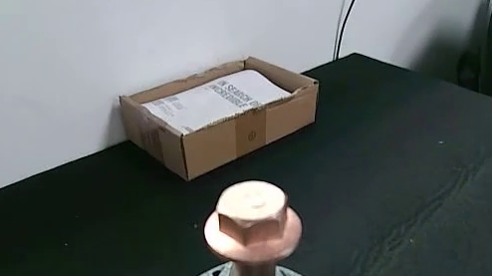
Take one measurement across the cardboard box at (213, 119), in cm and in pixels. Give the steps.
True span ≈ 20.4 cm
Opposite edges: (136, 144), (318, 86)
Apparent span = √((318 − 136)² + (144 − 86)²) = 191 px
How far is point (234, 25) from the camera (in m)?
0.530
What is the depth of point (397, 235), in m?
0.382
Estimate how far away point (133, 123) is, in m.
0.451
